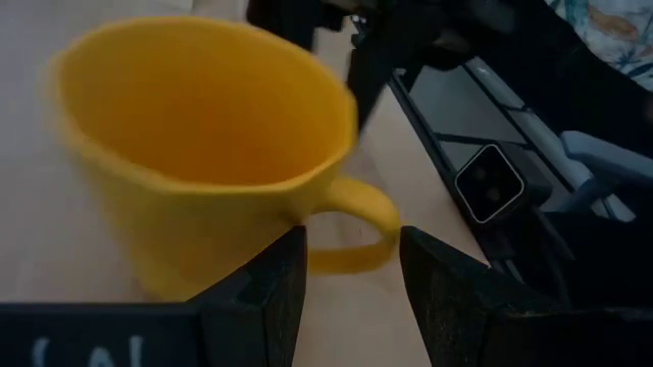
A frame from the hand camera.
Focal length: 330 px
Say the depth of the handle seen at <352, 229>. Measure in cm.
20.4 centimetres.
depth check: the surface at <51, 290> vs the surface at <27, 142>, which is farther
The surface at <27, 142>.
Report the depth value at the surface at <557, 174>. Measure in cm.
203.0 centimetres.
